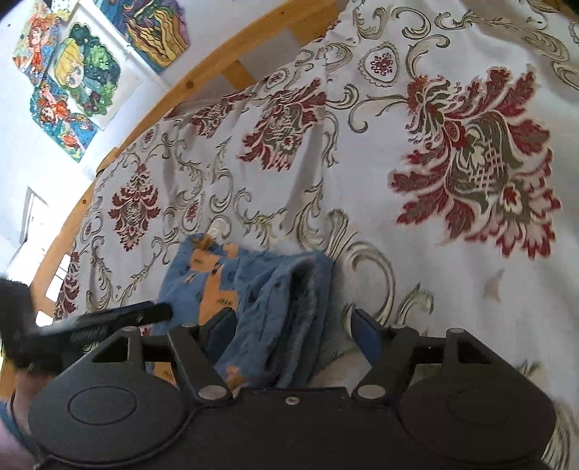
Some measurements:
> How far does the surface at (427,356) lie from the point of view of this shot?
The depth is 7.8 centimeters.
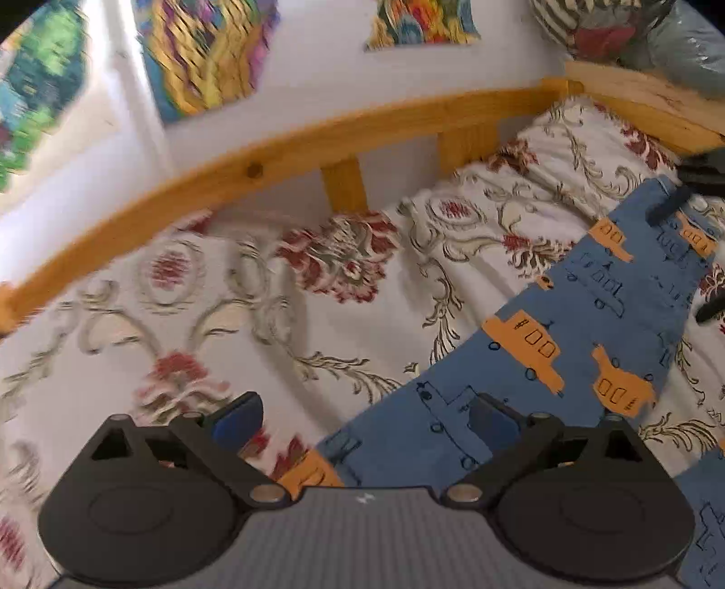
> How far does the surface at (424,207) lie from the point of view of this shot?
The depth is 41.9 centimeters.
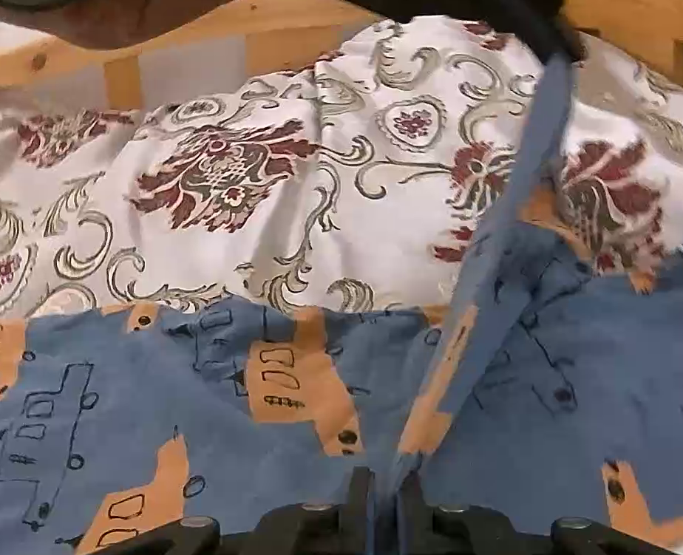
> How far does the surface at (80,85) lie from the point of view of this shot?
The depth is 64.0 centimeters.
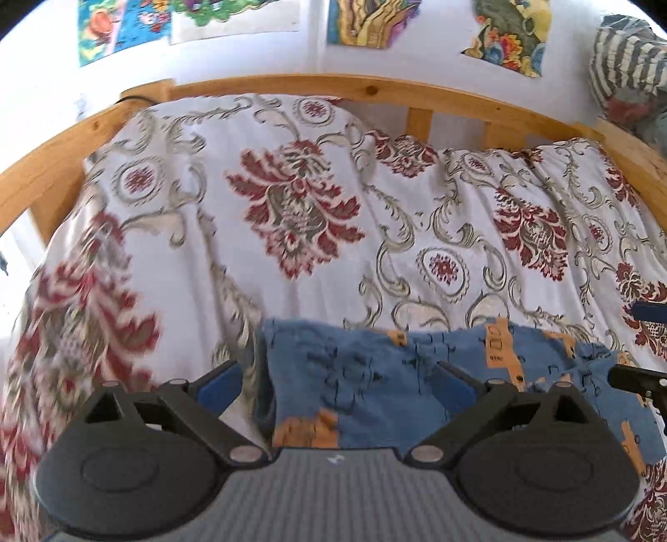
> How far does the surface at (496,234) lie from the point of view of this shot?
The depth is 40.3 centimeters.
